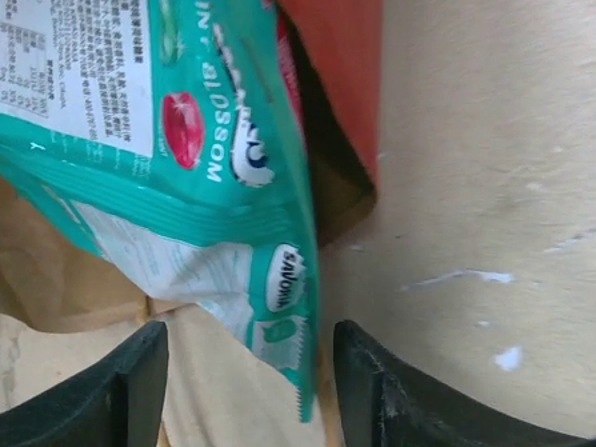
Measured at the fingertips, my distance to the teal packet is 7.4 centimeters.
